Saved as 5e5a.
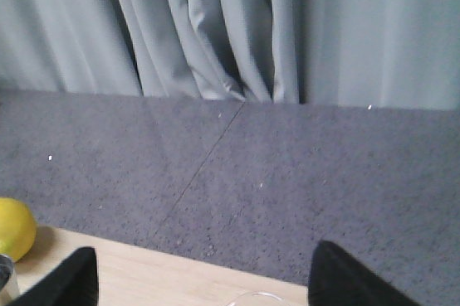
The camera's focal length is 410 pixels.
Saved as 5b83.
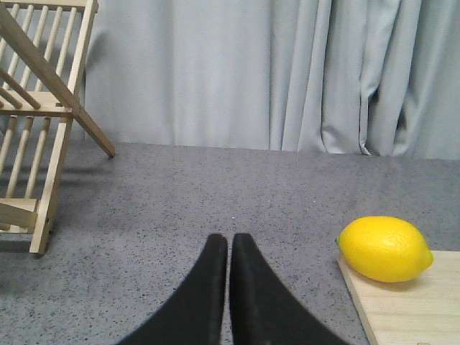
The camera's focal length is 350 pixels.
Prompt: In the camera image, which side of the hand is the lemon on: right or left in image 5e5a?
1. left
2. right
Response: 1.

